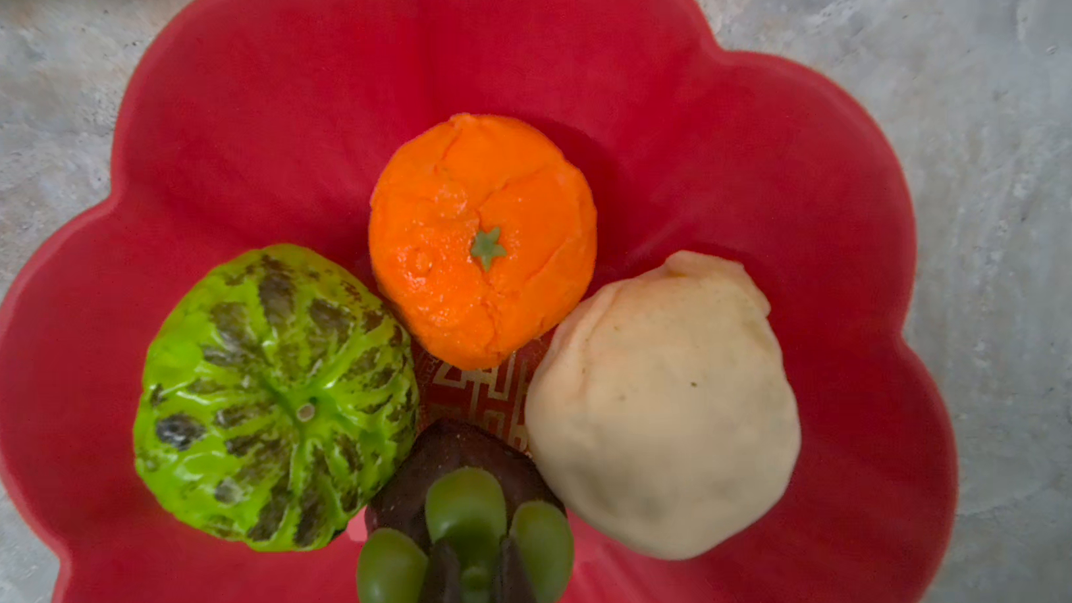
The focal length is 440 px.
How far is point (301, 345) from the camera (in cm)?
10.3
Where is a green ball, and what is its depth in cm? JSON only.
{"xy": [272, 396], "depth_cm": 10.1}
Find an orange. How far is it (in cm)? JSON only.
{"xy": [481, 238], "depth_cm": 11.2}
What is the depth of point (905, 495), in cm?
12.7
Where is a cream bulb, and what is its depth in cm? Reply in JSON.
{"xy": [662, 412], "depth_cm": 10.9}
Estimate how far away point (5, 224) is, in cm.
16.0
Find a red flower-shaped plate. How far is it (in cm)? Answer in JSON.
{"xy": [349, 22], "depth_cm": 11.8}
